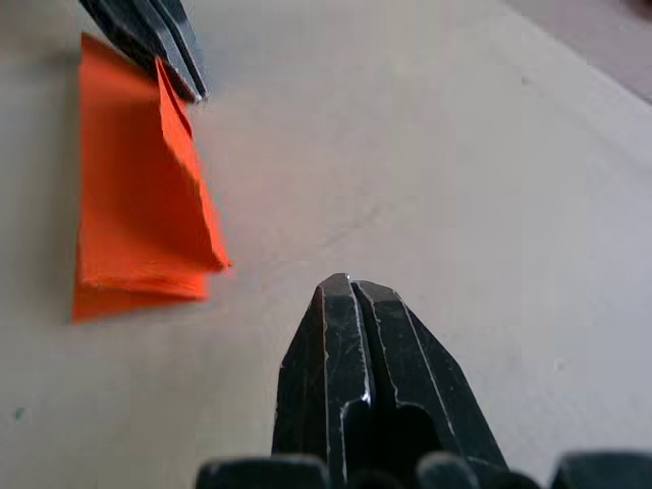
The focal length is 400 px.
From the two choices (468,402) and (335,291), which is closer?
(468,402)

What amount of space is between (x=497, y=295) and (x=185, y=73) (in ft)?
0.587

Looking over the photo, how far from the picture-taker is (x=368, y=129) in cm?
19.7

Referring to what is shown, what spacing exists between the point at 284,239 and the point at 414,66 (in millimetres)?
141

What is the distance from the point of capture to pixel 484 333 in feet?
0.455

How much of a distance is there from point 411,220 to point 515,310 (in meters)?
0.053

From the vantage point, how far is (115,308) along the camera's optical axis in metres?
0.139

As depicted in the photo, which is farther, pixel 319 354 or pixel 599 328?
pixel 599 328

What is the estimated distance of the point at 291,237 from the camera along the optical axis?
16.2cm

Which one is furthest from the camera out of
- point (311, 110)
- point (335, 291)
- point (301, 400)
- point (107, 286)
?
point (311, 110)

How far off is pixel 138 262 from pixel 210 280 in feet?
0.085

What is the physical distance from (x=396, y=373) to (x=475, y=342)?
0.086m

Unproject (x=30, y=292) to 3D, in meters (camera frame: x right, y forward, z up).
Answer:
(-0.106, 0.142, -0.018)

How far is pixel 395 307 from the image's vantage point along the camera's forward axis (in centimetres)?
7.6

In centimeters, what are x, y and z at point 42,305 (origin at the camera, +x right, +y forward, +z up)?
(-10.0, 13.9, -2.2)

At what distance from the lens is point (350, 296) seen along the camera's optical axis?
0.079 m

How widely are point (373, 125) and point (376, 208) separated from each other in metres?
0.053

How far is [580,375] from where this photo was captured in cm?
13.1

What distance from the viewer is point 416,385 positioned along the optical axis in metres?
0.061

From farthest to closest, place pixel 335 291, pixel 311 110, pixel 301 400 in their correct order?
1. pixel 311 110
2. pixel 335 291
3. pixel 301 400

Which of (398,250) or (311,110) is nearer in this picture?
(398,250)

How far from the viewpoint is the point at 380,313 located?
74 mm

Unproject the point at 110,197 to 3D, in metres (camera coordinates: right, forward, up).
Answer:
(-0.085, 0.156, 0.018)
